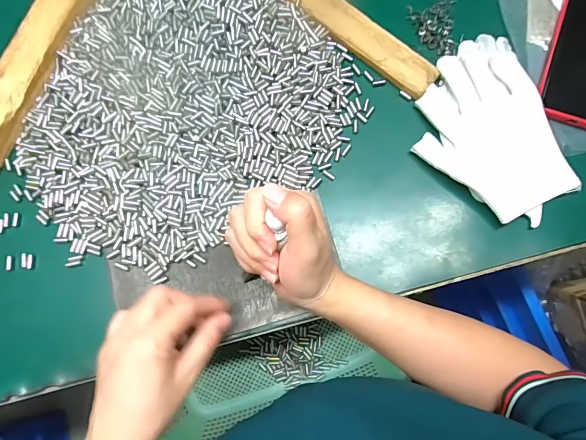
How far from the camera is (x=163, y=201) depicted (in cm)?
36.6

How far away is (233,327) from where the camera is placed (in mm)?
337

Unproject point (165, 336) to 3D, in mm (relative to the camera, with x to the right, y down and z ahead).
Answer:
(-89, 82, 268)

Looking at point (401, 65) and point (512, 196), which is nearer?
point (512, 196)

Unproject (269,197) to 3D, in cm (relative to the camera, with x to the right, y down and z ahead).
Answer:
(-1.4, -1.4, 23.9)

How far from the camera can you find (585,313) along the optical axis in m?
0.448

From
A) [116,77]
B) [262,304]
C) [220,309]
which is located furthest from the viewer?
[116,77]

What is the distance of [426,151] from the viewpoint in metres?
0.349

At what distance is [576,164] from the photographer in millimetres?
341

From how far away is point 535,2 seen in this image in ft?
1.236

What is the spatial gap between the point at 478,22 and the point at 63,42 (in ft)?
1.384

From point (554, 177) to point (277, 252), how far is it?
26.6 cm

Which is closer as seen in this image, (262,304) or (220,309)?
(220,309)

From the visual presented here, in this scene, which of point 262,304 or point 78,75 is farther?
point 78,75

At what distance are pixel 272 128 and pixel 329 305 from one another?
0.185 meters

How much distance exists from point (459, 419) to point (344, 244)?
0.576 ft

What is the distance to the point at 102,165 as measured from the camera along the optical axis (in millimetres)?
373

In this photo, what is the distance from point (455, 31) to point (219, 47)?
240 mm

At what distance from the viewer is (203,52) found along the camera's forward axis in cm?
38.7

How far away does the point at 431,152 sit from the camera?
1.146 ft

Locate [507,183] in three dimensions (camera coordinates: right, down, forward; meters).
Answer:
(0.199, -0.034, 0.336)

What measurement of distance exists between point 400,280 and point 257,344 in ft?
0.714

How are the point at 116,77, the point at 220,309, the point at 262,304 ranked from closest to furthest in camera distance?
the point at 220,309 → the point at 262,304 → the point at 116,77
